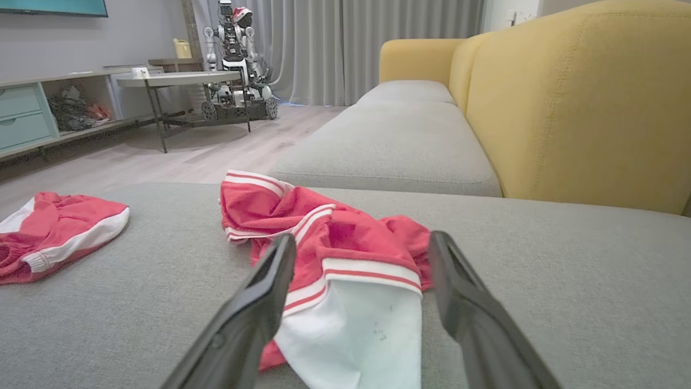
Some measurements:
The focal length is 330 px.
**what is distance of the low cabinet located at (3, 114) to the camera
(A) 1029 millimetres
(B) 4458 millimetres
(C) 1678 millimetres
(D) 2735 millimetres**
(C)

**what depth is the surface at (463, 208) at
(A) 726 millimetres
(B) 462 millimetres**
(B)

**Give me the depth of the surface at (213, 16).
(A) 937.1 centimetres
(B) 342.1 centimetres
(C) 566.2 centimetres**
(B)

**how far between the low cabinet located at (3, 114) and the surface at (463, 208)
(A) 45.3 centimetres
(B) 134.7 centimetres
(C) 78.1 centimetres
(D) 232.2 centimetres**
(D)

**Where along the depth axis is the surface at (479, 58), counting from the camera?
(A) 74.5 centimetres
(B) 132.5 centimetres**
(B)

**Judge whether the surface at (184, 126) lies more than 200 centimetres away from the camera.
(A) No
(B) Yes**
(B)

